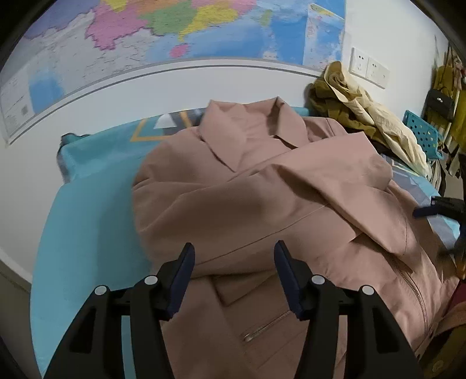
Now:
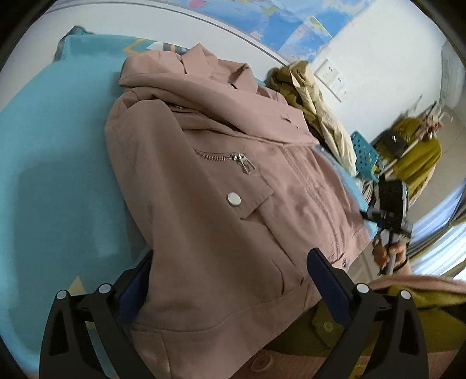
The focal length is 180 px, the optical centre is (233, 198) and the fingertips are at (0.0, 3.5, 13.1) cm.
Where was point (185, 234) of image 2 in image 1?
out of view
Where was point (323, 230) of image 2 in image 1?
[413, 326]
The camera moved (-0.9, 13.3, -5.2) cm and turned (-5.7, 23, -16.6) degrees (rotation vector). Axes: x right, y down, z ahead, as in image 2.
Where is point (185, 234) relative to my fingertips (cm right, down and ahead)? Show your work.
In image 1: out of view, so can't triangulate
Depth: about 10.5 cm
Right of the camera = (x - centre x) * depth / focal length = (185 - 233) * 10.5 / 180 = -2.8 cm
Down from the camera = (y - centre y) * depth / focal length = (234 - 198) * 10.5 / 180 = 2.1 cm
From the fingertips = (right, down, depth) - fingertips = (-2.8, 2.1, 10.5) - (0.0, 3.5, 13.1) = (-2.8, -1.4, -2.6) cm
Between the fingers? no
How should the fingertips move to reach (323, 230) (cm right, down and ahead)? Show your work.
In image 1: (413, 326)
Lens distortion: too large to triangulate
Depth: about 20.2 cm
Right of the camera: about 11.2 cm
Down from the camera: about 4.0 cm
From the fingertips = (right, down, depth) - fingertips = (11.2, 4.0, 20.2) - (0.0, 3.5, 13.1) = (11.2, 0.5, 7.1) cm
Between the fingers? no
